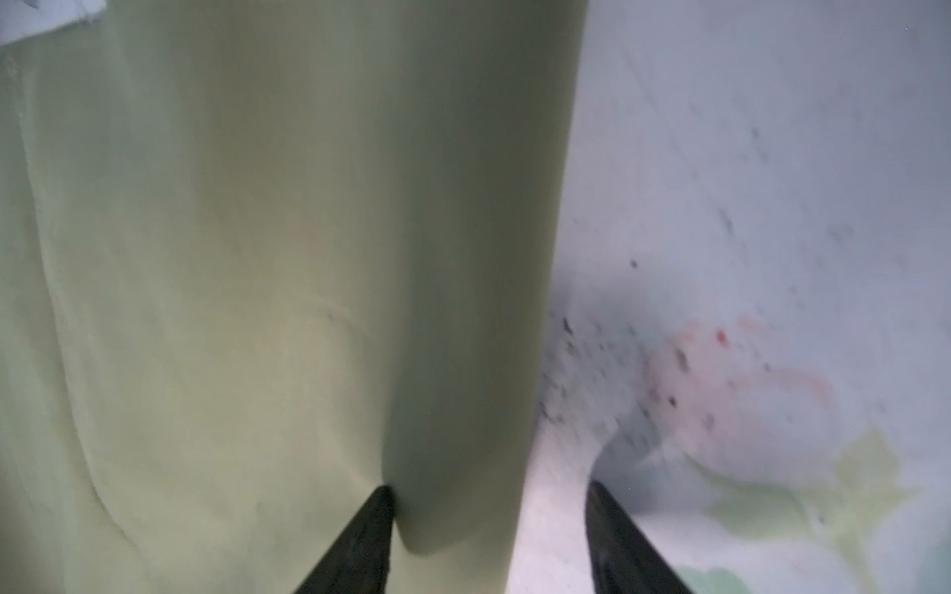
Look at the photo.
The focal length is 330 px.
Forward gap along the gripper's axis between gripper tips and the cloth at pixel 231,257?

Approximately 1.2 inches.

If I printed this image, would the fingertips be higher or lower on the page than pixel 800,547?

Higher.

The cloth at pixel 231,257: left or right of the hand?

Left.

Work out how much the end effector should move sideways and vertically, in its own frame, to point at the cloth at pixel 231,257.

2.9 inches to the left, then 2.2 inches up.

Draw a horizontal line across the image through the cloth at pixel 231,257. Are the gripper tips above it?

No.

